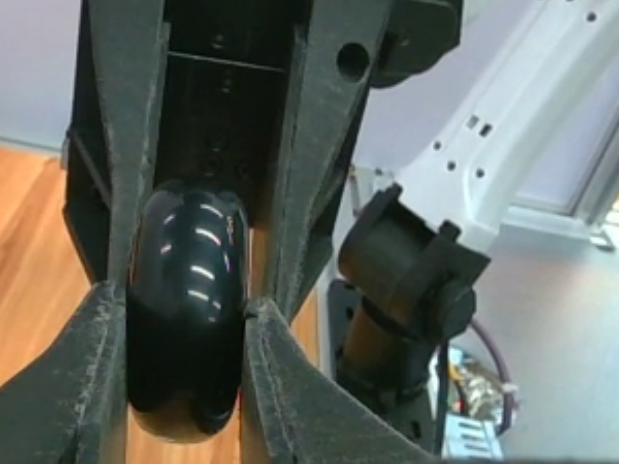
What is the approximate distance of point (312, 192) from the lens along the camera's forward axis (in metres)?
0.184

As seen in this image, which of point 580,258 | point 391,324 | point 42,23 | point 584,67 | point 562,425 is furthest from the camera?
point 580,258

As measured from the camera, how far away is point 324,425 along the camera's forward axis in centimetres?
8.6

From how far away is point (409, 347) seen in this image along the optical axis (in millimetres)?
568

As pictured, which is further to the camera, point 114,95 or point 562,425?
point 562,425

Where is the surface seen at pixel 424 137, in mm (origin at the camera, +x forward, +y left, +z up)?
(868, -117, 100)

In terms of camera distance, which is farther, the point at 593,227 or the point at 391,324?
the point at 593,227

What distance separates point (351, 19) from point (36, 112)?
71.2 centimetres

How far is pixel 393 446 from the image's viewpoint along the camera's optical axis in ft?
0.275

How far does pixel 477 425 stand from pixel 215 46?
0.464m

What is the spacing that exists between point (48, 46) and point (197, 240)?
2.384 feet

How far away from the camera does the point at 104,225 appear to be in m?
0.210

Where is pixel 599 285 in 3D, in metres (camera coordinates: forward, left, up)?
(0.811, -0.271, -0.050)

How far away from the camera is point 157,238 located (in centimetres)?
13.4

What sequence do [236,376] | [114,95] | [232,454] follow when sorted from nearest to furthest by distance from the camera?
[232,454] → [236,376] → [114,95]

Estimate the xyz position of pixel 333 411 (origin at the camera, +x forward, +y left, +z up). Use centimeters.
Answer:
(9.2, -0.2, -2.0)

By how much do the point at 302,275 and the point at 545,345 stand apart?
1.833ft

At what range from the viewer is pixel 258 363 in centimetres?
10.6

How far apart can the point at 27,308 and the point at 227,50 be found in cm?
43.1

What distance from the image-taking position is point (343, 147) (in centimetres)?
20.9

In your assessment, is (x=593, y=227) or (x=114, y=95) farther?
(x=593, y=227)

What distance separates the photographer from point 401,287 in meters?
0.524

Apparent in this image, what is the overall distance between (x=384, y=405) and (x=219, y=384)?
50.4cm
